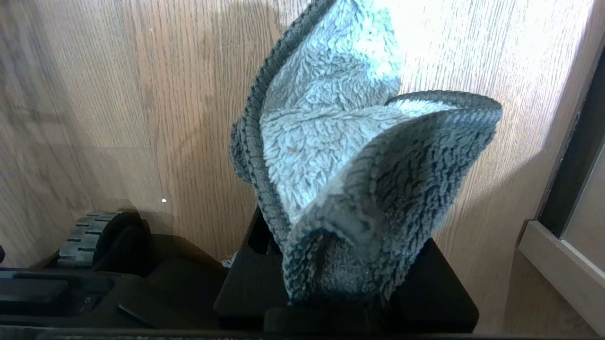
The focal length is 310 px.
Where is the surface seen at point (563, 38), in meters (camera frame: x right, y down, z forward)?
(0.402, -0.207, 0.463)

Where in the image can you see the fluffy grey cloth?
(358,179)

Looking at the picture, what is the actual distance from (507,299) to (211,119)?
0.697 m

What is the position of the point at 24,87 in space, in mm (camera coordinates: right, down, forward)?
(-435, -135, 475)

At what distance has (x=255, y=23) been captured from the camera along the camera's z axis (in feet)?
1.393

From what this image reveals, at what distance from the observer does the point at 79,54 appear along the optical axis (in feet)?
1.473

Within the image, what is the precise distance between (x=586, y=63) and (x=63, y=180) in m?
0.904

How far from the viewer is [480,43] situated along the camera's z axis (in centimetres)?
44.8

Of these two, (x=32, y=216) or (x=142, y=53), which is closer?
(x=142, y=53)

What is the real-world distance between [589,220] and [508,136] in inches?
7.97

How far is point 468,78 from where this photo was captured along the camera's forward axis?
1.532 feet

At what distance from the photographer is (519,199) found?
0.578 meters

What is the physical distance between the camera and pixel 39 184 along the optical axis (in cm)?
54.6

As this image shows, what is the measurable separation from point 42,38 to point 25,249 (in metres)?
0.421

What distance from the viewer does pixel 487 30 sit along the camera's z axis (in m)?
0.442

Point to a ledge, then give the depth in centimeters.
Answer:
[557, 264], 55.2 centimeters

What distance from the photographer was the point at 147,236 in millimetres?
569

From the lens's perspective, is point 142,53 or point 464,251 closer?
point 142,53
